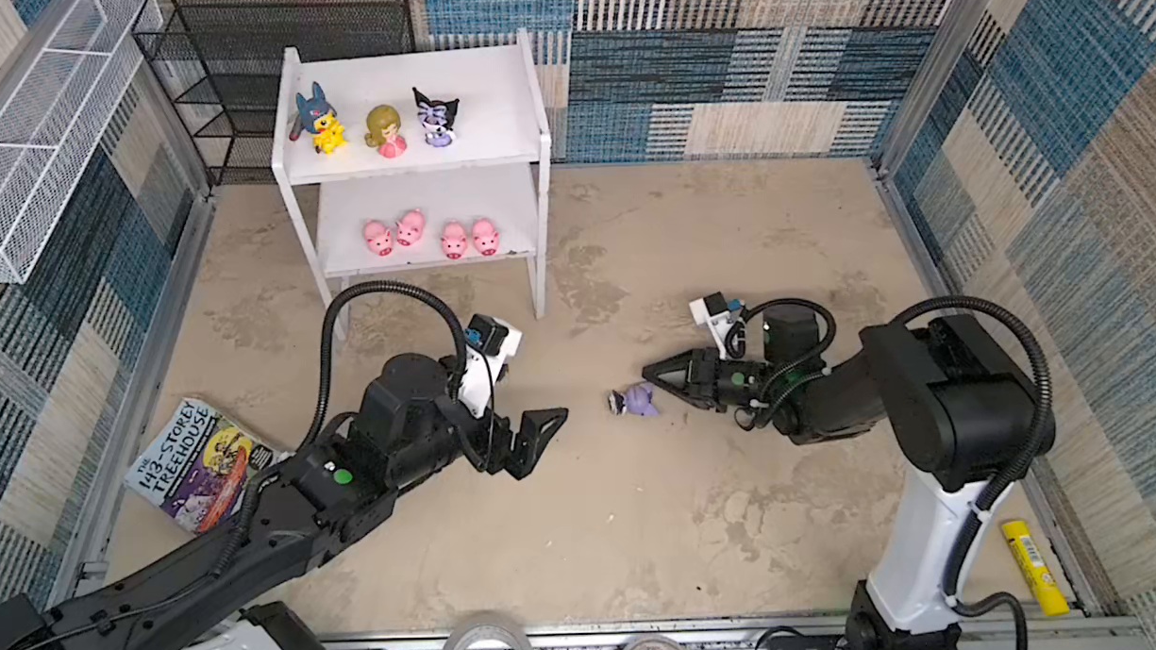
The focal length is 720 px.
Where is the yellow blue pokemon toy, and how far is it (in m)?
(316, 118), 0.751 m
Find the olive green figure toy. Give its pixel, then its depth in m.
(383, 135), 0.762 m
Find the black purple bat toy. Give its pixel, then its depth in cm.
(436, 116), 74.9 cm
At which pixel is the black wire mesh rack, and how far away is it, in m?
(226, 39), 1.058 m
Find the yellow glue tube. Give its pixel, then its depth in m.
(1038, 570), 0.798 m
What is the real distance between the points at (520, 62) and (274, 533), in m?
0.569
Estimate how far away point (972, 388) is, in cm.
54.7
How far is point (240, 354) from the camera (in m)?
1.021
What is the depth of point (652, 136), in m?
1.235
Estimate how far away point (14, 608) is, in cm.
43.5
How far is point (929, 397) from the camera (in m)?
0.541
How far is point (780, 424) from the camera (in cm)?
79.5
